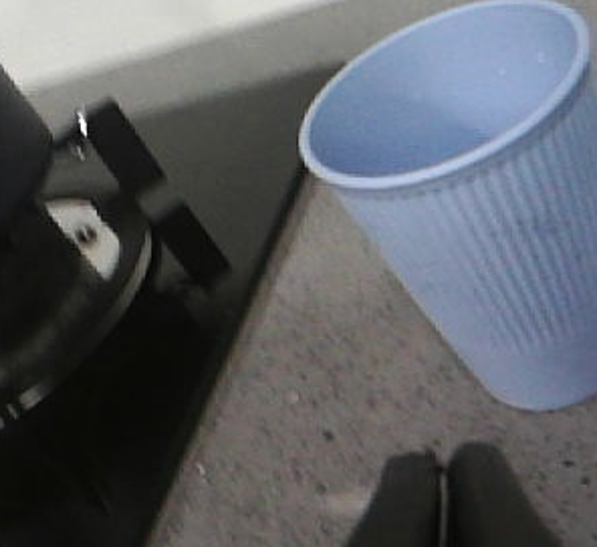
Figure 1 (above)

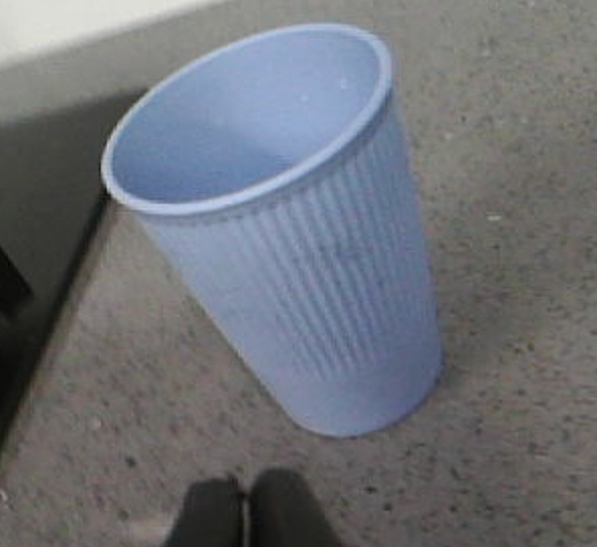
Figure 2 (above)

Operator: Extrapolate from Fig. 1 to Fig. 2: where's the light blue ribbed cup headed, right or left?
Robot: left
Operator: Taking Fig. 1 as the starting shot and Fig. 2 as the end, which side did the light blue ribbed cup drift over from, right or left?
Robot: right
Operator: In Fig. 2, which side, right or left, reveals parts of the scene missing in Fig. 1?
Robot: right
